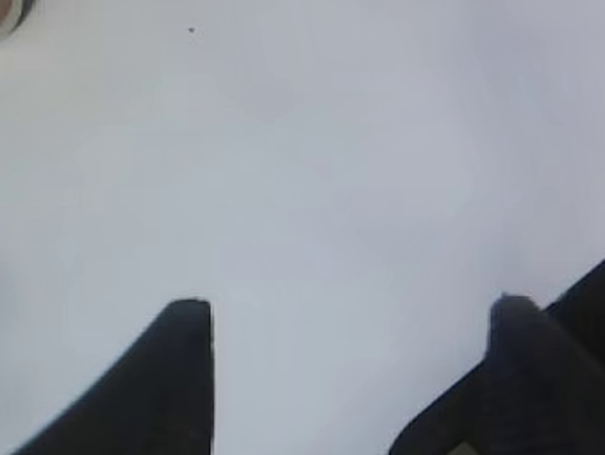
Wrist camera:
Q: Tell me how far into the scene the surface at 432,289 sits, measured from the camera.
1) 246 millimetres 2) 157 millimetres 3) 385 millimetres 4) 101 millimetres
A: 3
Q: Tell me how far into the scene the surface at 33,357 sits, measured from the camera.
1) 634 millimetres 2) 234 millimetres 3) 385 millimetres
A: 3
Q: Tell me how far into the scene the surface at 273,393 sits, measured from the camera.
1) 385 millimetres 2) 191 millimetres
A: 1
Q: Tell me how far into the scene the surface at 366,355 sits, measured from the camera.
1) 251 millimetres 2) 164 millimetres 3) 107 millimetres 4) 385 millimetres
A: 4
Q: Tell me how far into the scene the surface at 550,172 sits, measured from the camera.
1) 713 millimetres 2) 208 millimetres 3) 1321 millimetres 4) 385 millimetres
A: 4
